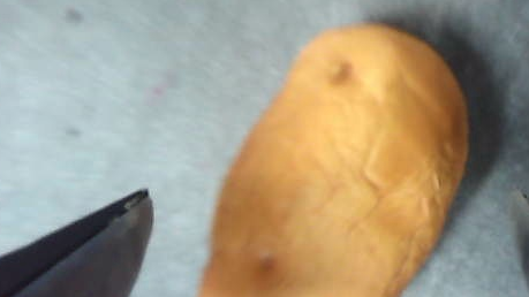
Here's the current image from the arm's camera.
Give the fingertip-relative position of the potato, gripper frame.
Left 0.1 centimeters; up 1.2 centimeters; back 1.5 centimeters.
